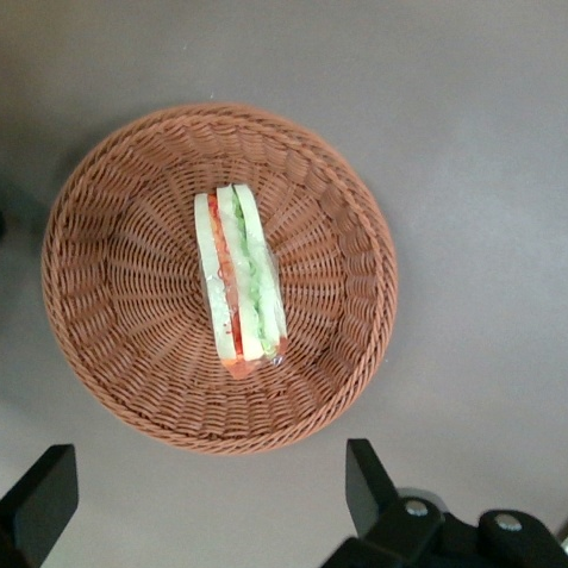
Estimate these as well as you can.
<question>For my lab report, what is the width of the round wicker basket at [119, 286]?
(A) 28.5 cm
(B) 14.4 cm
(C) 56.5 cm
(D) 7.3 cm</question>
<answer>(A)</answer>
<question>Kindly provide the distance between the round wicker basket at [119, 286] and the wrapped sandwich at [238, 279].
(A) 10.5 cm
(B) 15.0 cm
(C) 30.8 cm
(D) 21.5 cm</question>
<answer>(B)</answer>
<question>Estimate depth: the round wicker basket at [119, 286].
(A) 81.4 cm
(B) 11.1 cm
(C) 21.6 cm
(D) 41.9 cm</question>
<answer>(D)</answer>
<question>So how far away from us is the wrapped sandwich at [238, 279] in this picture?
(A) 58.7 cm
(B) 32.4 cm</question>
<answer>(B)</answer>
